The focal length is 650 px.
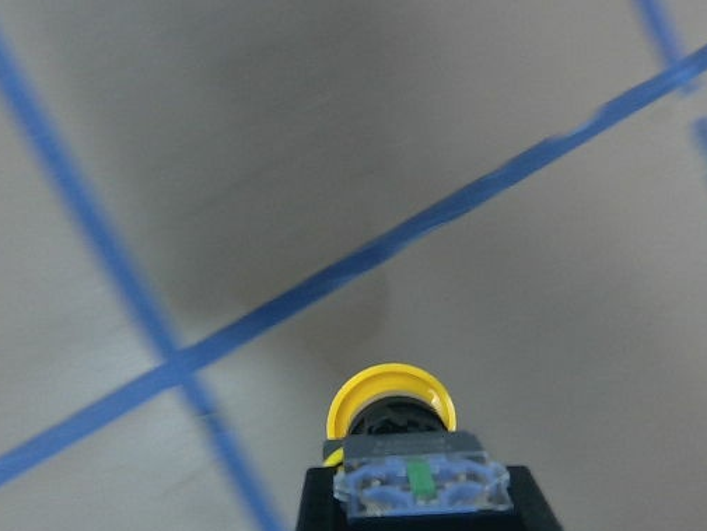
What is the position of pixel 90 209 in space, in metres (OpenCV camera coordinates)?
(-0.099, -0.021, 0.246)

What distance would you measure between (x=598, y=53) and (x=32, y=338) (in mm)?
256

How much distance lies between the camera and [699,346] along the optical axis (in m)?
0.29

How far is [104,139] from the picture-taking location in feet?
0.80

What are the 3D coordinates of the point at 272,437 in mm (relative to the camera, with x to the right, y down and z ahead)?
(-33, 70, 263)

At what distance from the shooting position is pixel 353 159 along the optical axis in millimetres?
262

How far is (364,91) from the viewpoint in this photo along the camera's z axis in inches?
10.27

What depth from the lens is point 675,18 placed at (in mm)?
282

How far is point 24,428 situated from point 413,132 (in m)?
0.19

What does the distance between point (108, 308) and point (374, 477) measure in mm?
146

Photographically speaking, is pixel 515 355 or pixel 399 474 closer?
pixel 399 474

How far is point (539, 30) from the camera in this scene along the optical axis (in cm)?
27.2

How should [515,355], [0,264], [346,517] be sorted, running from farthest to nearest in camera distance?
[515,355] → [0,264] → [346,517]

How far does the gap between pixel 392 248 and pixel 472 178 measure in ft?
0.15

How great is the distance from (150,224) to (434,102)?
123mm

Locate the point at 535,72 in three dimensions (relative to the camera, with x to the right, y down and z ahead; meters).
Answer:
(0.077, -0.081, 0.273)

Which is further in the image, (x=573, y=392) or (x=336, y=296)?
(x=573, y=392)

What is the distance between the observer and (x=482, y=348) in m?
0.28

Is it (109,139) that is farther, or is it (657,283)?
(657,283)

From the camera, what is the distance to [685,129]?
0.29 meters

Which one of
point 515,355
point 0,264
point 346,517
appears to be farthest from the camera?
point 515,355

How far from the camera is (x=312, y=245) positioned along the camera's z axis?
0.856ft

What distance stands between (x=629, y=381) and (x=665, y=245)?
6.3cm
